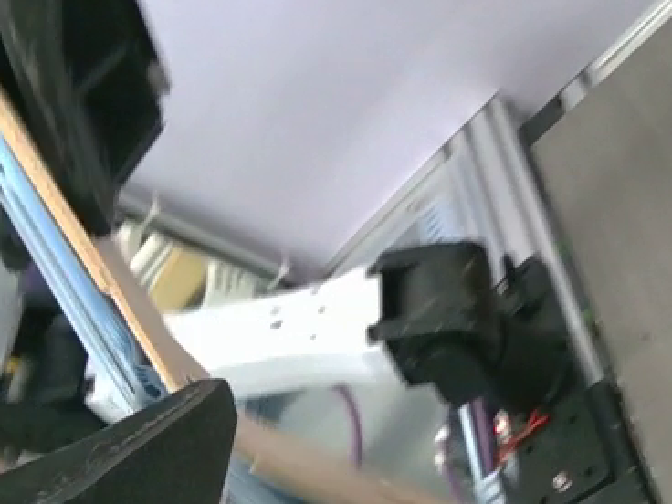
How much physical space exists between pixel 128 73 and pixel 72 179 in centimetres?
7.2

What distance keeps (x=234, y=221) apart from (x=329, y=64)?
0.690ft

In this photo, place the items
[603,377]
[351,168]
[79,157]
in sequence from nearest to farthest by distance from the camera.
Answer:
[79,157]
[603,377]
[351,168]

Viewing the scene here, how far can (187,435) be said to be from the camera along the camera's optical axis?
0.428ft

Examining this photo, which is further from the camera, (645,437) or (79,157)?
(645,437)

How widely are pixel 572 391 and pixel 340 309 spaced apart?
16.7 cm

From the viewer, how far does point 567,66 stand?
0.74m

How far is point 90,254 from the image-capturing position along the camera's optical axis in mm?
156

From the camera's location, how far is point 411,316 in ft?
1.50

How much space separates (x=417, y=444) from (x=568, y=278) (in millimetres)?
184

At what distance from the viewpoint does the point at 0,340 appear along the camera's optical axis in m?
0.48

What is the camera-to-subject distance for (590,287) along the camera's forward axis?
0.55 metres

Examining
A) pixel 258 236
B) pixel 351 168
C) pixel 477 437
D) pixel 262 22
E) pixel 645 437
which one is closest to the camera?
pixel 645 437

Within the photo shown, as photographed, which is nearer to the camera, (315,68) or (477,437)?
(477,437)

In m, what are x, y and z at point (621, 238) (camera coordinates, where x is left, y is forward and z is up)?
(-0.204, 0.541, 0.010)

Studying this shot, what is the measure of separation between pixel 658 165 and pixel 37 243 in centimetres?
47.8

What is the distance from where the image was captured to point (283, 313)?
500 mm

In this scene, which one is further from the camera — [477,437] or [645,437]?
[477,437]

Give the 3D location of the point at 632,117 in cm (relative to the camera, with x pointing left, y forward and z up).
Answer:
(-22.7, 58.3, 10.3)

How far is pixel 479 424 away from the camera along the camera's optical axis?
0.58m

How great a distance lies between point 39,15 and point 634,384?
40.8 centimetres

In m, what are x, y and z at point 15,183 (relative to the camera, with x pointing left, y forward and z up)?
(0.059, 0.162, 0.013)

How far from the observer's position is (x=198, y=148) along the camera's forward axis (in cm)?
78.7
